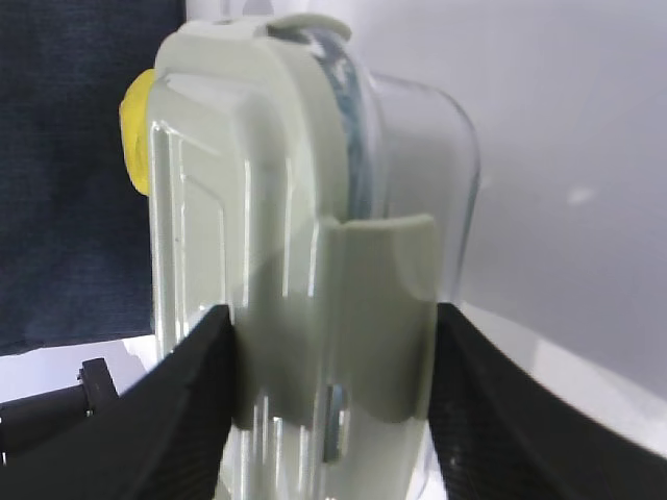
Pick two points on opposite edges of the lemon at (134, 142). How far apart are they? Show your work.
Physical size ≈ 5.4 cm
Endpoints: (133, 185), (137, 77)
Size in the image = √((137 - 133)² + (185 - 77)²) = 108 px
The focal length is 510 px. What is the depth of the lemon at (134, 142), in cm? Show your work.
Depth = focal length · physical size / size in the image = 510 · 5.4 / 108 = 25.5 cm
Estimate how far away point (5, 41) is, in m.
0.249
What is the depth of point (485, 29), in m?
0.123
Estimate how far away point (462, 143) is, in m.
0.132
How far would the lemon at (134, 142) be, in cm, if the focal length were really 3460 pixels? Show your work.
Depth = focal length · physical size / size in the image = 3460 · 5.4 / 108 = 173.0 cm
